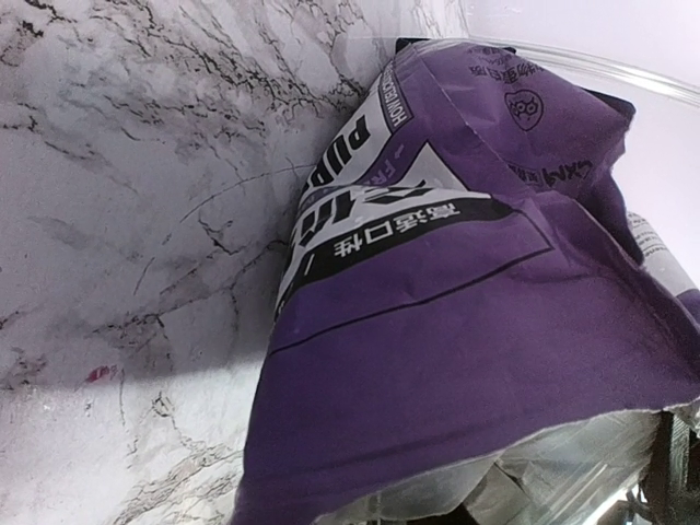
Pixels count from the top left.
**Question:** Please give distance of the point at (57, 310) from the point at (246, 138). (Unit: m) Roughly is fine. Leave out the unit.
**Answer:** 0.10

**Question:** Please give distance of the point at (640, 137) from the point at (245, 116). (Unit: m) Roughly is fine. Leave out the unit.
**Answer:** 0.76

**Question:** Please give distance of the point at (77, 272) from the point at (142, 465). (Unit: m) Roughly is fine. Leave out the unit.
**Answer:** 0.08

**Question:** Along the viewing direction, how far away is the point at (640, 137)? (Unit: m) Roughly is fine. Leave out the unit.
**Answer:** 0.55

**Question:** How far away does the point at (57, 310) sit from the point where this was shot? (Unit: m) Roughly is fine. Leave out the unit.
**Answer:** 0.08

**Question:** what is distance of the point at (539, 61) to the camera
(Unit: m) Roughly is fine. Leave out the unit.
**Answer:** 0.61

